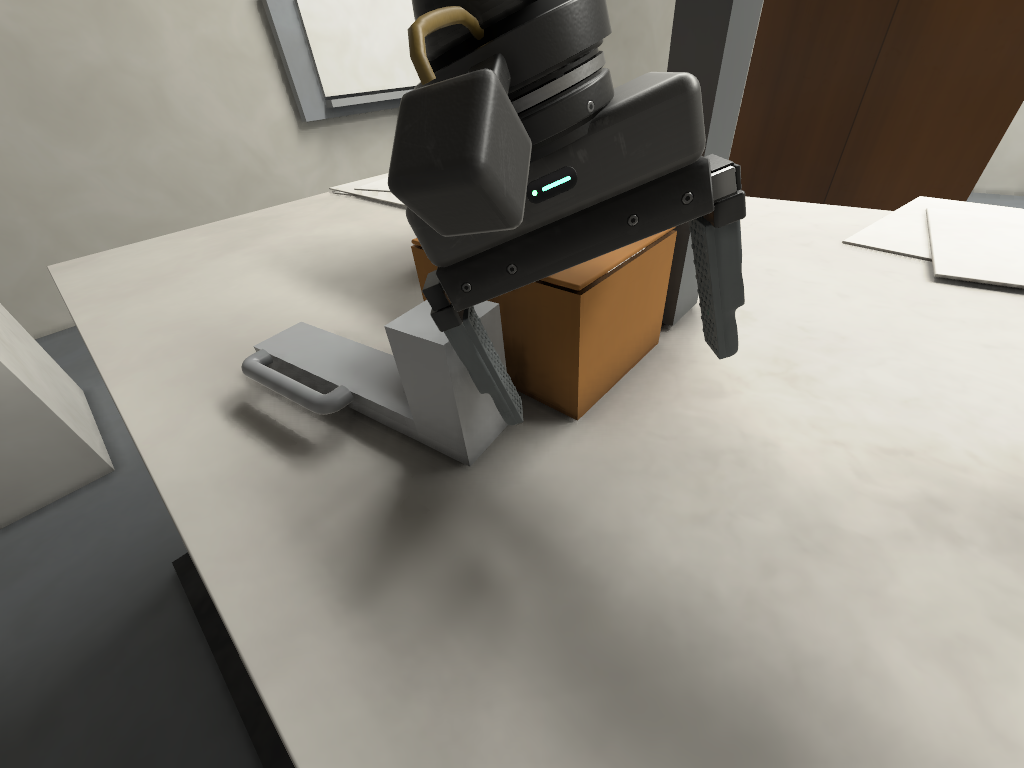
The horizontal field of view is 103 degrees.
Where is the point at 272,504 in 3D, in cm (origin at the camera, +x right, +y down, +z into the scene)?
(-16.9, 8.5, 28.6)

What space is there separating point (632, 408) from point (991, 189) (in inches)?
168.14

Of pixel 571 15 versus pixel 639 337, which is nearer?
pixel 571 15

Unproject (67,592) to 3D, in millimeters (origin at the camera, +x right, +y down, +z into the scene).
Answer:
(-1140, 535, 1043)

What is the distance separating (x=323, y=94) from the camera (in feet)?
8.936

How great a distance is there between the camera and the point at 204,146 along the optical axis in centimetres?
245.1

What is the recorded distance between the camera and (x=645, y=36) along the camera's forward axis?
4.142 m

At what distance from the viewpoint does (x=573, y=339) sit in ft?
0.933

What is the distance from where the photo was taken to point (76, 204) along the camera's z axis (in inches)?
84.93

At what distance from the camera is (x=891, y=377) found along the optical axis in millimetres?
338

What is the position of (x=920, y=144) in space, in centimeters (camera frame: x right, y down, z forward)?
(150.4, -88.2, 149.8)

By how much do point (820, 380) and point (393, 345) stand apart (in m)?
0.346

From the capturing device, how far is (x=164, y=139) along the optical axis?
2313 mm

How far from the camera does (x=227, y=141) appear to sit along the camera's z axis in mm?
2522

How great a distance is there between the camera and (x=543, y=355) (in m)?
0.315

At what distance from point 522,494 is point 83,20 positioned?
3236mm

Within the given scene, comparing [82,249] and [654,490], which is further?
[82,249]

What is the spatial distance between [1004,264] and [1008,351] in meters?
0.196

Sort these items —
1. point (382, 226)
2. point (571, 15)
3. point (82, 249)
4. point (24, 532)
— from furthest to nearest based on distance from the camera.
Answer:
point (82, 249) > point (24, 532) > point (382, 226) > point (571, 15)

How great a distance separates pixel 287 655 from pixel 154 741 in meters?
0.983

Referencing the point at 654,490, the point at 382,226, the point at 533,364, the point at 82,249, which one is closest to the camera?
the point at 654,490

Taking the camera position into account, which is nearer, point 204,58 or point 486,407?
point 486,407

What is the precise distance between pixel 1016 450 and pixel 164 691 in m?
1.351
